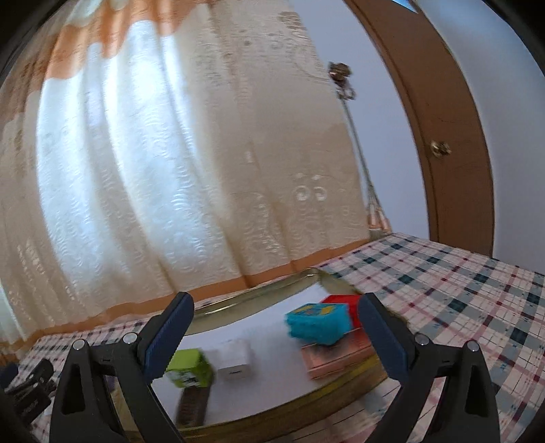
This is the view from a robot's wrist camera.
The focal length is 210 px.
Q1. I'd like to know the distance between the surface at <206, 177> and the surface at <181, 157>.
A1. 2.5 inches

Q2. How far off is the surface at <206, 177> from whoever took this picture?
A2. 14.4 inches

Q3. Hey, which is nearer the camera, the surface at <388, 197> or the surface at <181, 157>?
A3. The surface at <181, 157>

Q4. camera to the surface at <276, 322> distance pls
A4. 10.8 inches

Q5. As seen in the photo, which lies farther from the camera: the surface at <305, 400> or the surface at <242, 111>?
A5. The surface at <242, 111>

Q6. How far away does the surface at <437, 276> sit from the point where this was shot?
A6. 10.0 inches

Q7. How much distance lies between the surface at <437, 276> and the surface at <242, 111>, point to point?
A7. 17.5 inches

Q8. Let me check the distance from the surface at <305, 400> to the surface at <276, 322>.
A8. 6.5 inches

